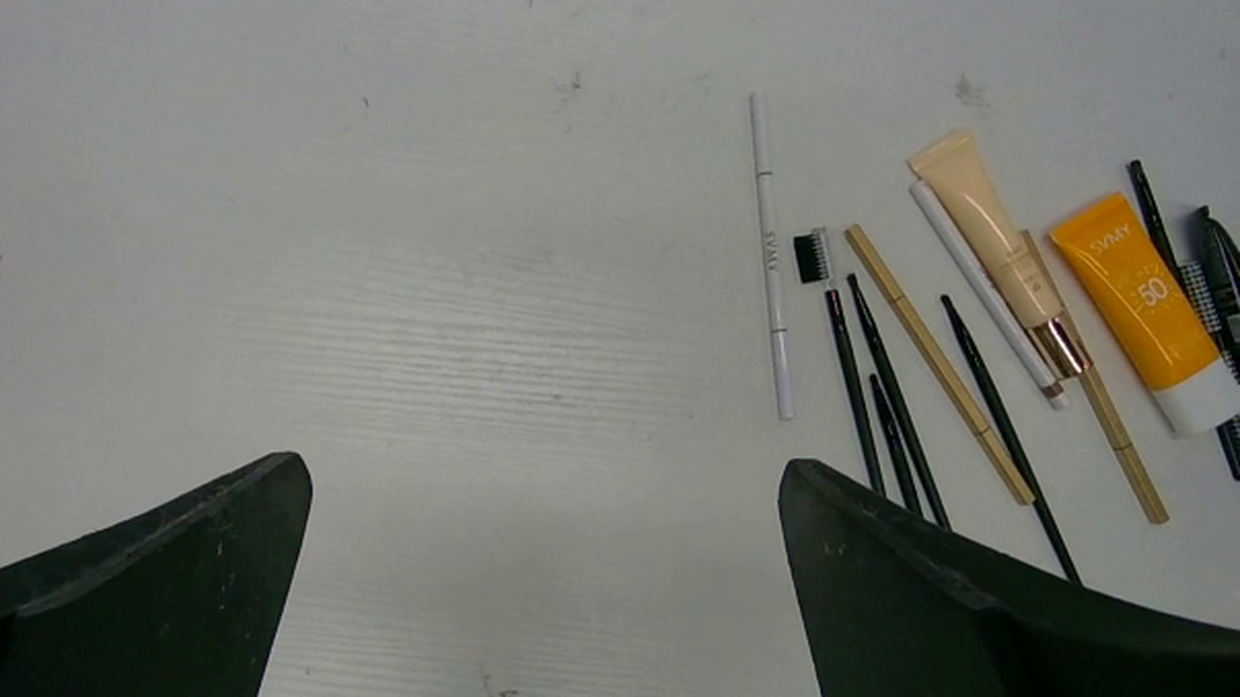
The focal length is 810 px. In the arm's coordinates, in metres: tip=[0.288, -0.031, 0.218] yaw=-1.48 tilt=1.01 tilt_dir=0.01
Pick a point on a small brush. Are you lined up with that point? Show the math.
Small brush: at (813, 245)
Where the gripper would land if lowered straight down: (506, 477)
Gap right in the image ~ 0.139 m
Gap up in the image ~ 0.107 m
Image right, in the arm's axes = (cos(yaw), sin(yaw)) = (cos(-1.48), sin(-1.48)) = (0.091, -0.996)
Image up, in the arm's axes = (-sin(yaw), cos(yaw)) = (0.996, 0.091)
Move = gap right * image right + gap up * image up = 0.139 * (0.091, -0.996) + 0.107 * (0.996, 0.091) = (0.119, -0.129) m
New position = tip + move = (0.288, -0.031) + (0.119, -0.129) = (0.407, -0.160) m
Distance to move = sqrt(0.119**2 + (-0.129)**2) = 0.176 m
Lined up (within 0.02 m)? 0.176 >= 0.02, so no
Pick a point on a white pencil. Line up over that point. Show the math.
White pencil: at (926, 198)
Where the gripper would land if lowered straight down: (506, 477)
Gap right in the image ~ 0.194 m
Gap up in the image ~ 0.130 m
Image right, in the arm's axes = (cos(yaw), sin(yaw)) = (cos(-1.48), sin(-1.48)) = (0.091, -0.996)
Image up, in the arm's axes = (-sin(yaw), cos(yaw)) = (0.996, 0.091)
Move = gap right * image right + gap up * image up = 0.194 * (0.091, -0.996) + 0.130 * (0.996, 0.091) = (0.147, -0.181) m
New position = tip + move = (0.288, -0.031) + (0.147, -0.181) = (0.435, -0.212) m
Distance to move = sqrt(0.147**2 + (-0.181)**2) = 0.233 m
Lined up already (within 0.02 m)? 0.233 >= 0.02, so no
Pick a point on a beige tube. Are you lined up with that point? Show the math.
Beige tube: at (949, 163)
Where the gripper would land if lowered straight down: (506, 477)
Gap right in the image ~ 0.202 m
Gap up in the image ~ 0.145 m
Image right, in the arm's axes = (cos(yaw), sin(yaw)) = (cos(-1.48), sin(-1.48)) = (0.091, -0.996)
Image up, in the arm's axes = (-sin(yaw), cos(yaw)) = (0.996, 0.091)
Move = gap right * image right + gap up * image up = 0.202 * (0.091, -0.996) + 0.145 * (0.996, 0.091) = (0.163, -0.188) m
New position = tip + move = (0.288, -0.031) + (0.163, -0.188) = (0.451, -0.219) m
Distance to move = sqrt(0.163**2 + (-0.188)**2) = 0.249 m
Lined up (within 0.02 m)? 0.249 >= 0.02, so no
